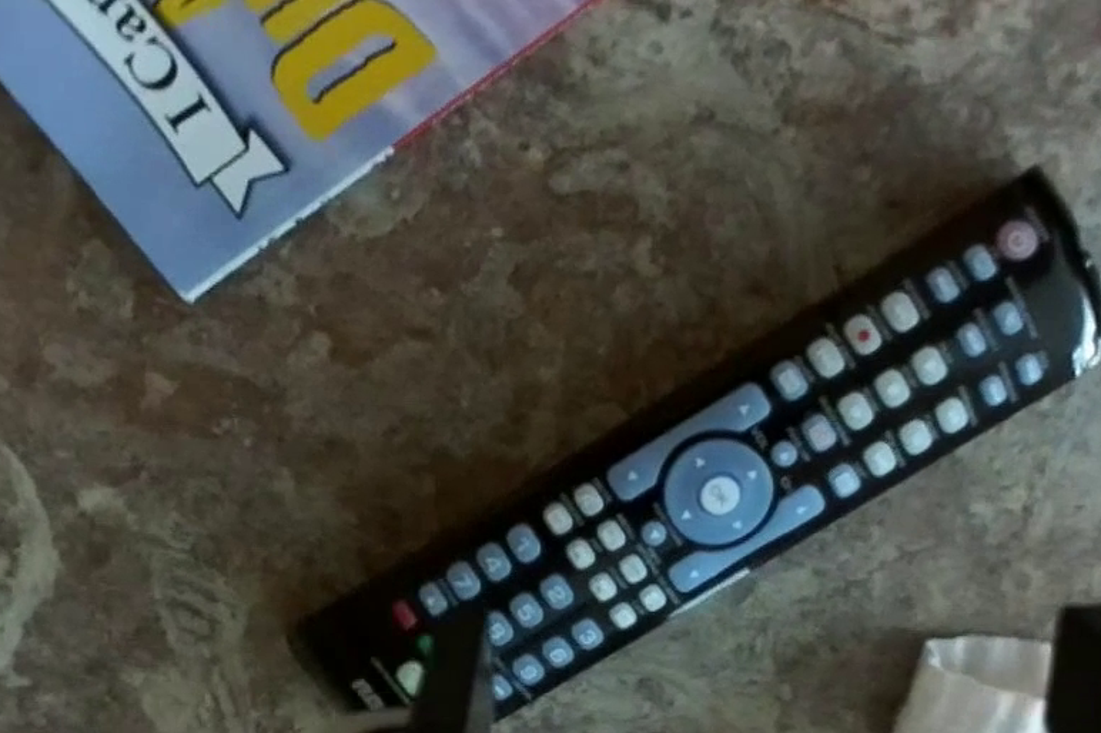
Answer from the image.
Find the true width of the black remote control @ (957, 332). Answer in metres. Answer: 0.044 metres
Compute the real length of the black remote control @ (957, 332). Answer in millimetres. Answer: 195 millimetres
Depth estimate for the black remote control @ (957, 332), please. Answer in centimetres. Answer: 22.8 centimetres
